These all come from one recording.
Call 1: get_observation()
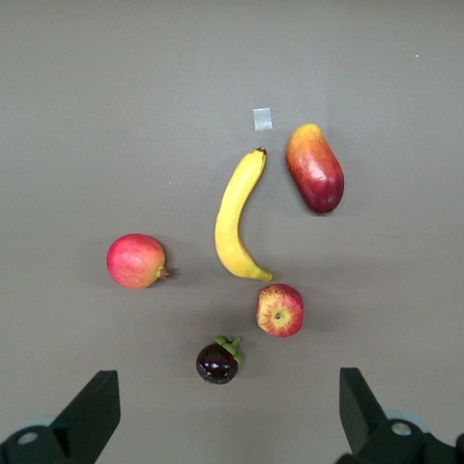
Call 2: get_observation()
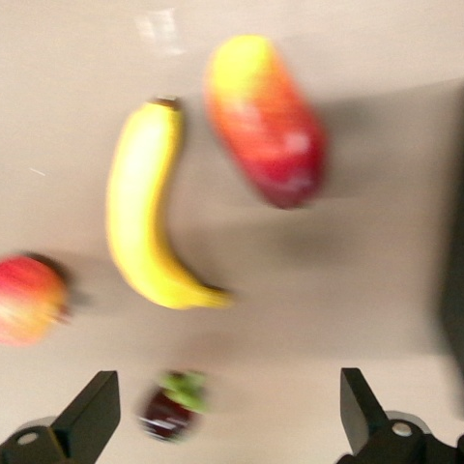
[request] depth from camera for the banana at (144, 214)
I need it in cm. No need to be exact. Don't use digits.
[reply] thirty centimetres
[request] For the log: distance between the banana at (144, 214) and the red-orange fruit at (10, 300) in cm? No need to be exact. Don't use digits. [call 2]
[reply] fourteen centimetres
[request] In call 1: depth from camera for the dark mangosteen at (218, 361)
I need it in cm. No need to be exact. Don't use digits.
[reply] fifty-three centimetres
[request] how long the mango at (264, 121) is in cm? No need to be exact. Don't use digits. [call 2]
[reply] twelve centimetres
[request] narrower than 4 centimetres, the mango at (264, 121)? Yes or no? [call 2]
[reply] no
